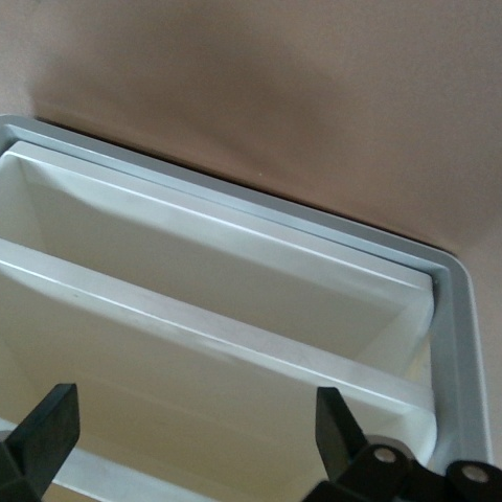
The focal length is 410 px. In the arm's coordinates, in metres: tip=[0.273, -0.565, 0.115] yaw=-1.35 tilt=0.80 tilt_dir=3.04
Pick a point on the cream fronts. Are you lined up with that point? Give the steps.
Cream fronts: at (198, 314)
Where the gripper would land if lowered straight down: (220, 339)
Gap right in the image ≈ -0.013 m
Gap up in the image ≈ 0.006 m
Image right, in the arm's axes = (cos(yaw), sin(yaw)) = (cos(-1.35), sin(-1.35)) = (0.219, -0.976)
Image up, in the arm's axes = (-sin(yaw), cos(yaw)) = (0.976, 0.219)
Move = gap right × image right + gap up × image up = -0.013 × (0.219, -0.976) + 0.006 × (0.976, 0.219) = (0.003, 0.014) m
New position = tip + move = (0.273, -0.565) + (0.003, 0.014) = (0.276, -0.551) m
Distance to move = √(0.003² + 0.014²) = 0.014 m
Lined up (within 0.02 m)? 0.014 < 0.02, so yes
